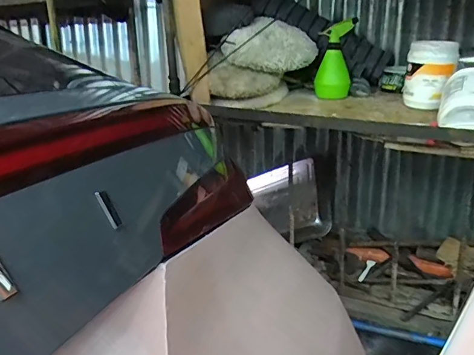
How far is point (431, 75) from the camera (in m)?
0.86
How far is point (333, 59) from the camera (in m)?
1.01
